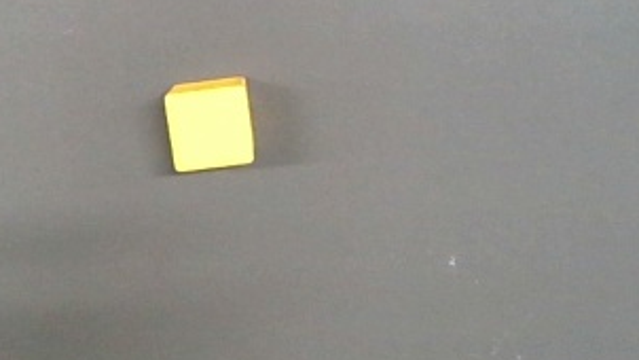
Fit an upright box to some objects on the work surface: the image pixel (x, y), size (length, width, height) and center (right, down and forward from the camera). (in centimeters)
yellow cube: [210, 126], [5.4, 5.0, 5.2], [-7.0, -3.9, 53.0] cm

